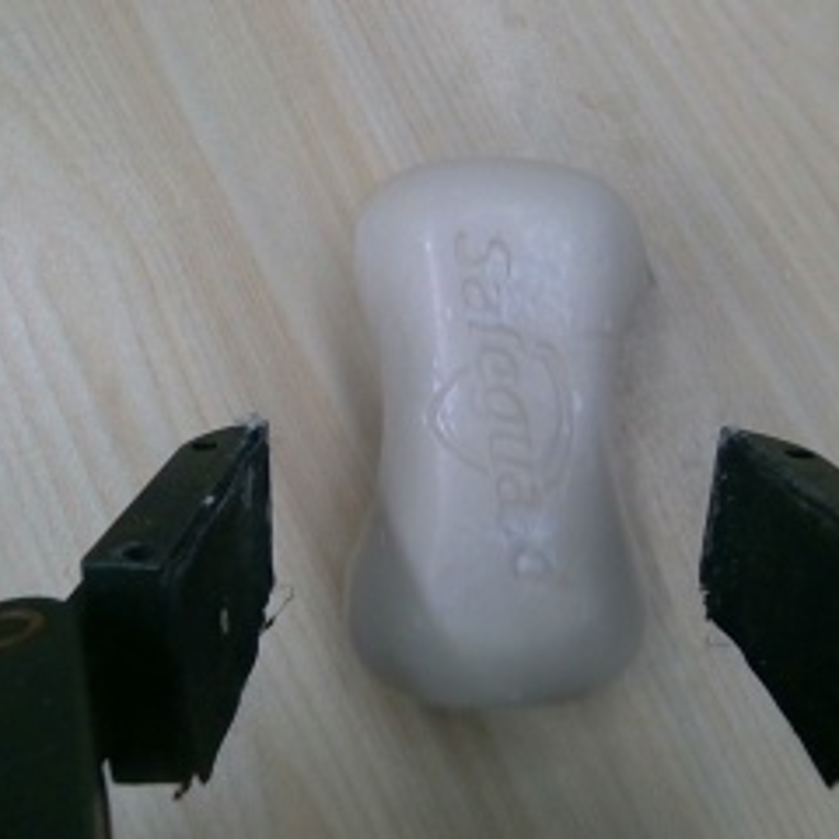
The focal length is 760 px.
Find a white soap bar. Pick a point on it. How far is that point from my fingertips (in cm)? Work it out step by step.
Where the fingertips would meet: pixel (474, 463), depth ≈ 11.2 cm
White soap bar: pixel (494, 610), depth ≈ 11.6 cm
Ahead = object depth − fingertip depth = 11.6 − 11.2 = 0.4 cm
Right of the fingertips ≈ 0.3 cm
Down from the fingertips ≈ 2.3 cm
Straight-line distance = √(ahead² + right² + down²) = √(0.4² + 0.3² + 2.3²) = 2.4 cm
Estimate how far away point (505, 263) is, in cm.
11.8
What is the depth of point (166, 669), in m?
0.068
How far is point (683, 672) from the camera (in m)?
0.148
